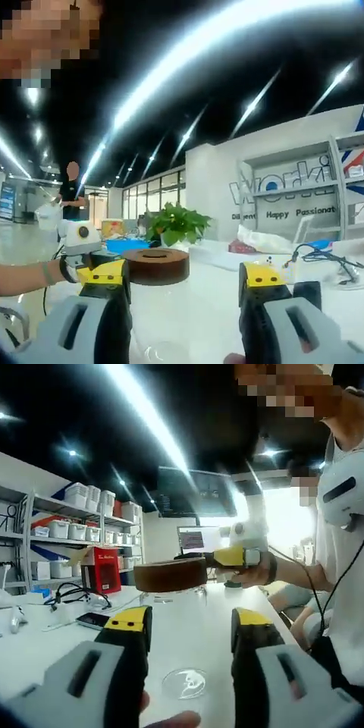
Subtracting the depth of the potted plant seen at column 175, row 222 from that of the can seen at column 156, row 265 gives -0.71 m.
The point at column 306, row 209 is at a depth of 1.96 m.
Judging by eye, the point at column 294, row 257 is 0.36 m from the camera.
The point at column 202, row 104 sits 2.69 m from the camera.
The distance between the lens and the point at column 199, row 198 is 3.65 m.
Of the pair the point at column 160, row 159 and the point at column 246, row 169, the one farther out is the point at column 160, row 159.
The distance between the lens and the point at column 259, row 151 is 2.77 m.
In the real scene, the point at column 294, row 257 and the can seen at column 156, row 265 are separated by 0.44 m, point to point.
